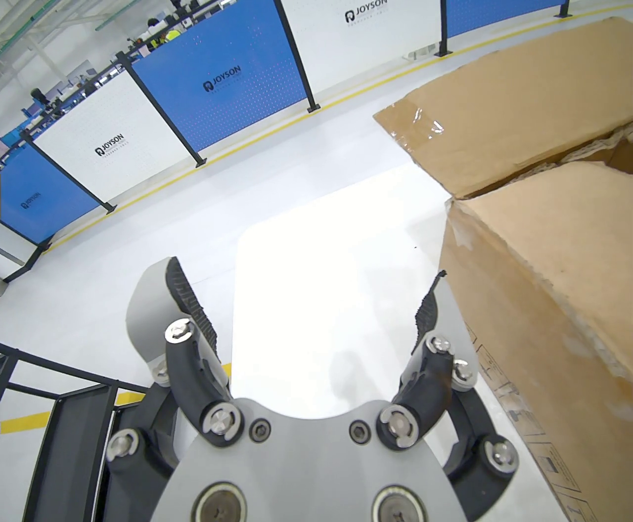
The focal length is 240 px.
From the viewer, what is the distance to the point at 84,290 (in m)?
2.00

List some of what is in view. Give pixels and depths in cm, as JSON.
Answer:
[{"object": "box", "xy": [543, 257], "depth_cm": 11.8}]

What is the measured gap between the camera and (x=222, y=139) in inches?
100.70

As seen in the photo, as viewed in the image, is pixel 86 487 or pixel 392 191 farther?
pixel 86 487

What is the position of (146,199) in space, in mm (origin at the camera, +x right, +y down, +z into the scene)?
(-1818, -739, 2614)

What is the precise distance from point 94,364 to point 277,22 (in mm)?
2971

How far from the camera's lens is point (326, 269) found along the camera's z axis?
36.4 centimetres

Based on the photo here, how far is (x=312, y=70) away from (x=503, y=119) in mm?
2697

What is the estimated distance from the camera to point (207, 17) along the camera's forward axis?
182.4cm

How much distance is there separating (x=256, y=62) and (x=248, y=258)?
2522mm

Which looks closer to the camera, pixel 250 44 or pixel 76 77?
pixel 250 44

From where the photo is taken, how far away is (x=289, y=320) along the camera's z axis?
334 millimetres

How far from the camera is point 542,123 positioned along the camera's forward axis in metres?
0.16

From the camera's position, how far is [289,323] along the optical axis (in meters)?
0.33

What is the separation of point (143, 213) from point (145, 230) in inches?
14.09

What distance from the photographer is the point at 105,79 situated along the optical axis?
204.2 centimetres

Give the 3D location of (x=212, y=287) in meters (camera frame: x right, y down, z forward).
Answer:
(-0.584, 0.139, 1.451)

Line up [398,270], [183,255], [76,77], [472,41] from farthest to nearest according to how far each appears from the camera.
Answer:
[76,77] > [472,41] > [183,255] > [398,270]
